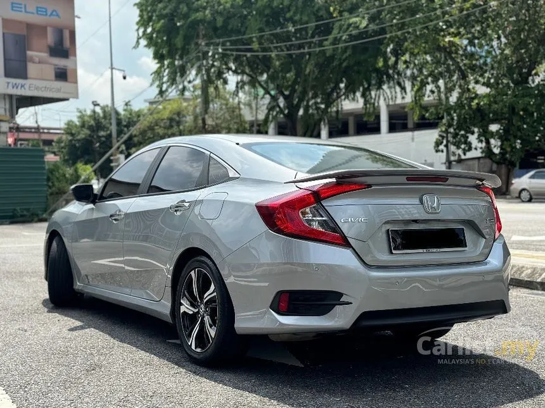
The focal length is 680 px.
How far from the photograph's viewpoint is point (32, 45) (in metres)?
27.5

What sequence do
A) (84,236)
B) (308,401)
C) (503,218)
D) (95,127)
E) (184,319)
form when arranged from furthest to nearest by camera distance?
(95,127), (503,218), (84,236), (184,319), (308,401)

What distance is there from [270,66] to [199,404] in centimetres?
3101

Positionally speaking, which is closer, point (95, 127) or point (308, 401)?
point (308, 401)

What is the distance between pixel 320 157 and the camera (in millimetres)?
4613

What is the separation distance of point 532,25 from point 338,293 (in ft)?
89.8

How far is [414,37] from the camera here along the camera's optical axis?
98.2 ft

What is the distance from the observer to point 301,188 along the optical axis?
3.82 meters

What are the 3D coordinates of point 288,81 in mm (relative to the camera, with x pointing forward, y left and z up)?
(34250, -783, 6165)

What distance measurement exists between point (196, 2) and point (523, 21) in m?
14.1

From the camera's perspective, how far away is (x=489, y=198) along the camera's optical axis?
4258mm

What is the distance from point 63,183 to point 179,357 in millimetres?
24809

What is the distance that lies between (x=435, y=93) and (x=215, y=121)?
21.7 meters

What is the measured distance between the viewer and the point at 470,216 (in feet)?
13.4

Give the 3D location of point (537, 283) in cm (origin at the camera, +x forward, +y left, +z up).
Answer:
(697, -272, -82)

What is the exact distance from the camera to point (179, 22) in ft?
102

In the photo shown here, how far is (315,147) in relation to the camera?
4898 millimetres

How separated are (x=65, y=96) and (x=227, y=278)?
1021 inches

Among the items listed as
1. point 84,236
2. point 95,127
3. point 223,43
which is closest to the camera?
point 84,236

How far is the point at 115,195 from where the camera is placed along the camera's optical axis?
5.78 meters

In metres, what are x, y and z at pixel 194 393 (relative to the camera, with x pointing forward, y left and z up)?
(3.72, 0.43, -1.04)

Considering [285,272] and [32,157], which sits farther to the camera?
[32,157]
